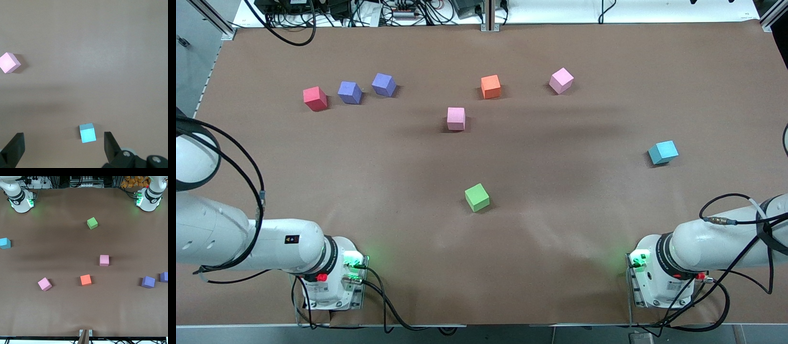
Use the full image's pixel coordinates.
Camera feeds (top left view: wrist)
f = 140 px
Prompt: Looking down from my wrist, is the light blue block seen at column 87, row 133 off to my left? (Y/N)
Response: N.

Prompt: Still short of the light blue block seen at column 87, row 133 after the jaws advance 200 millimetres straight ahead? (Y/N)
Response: Y.

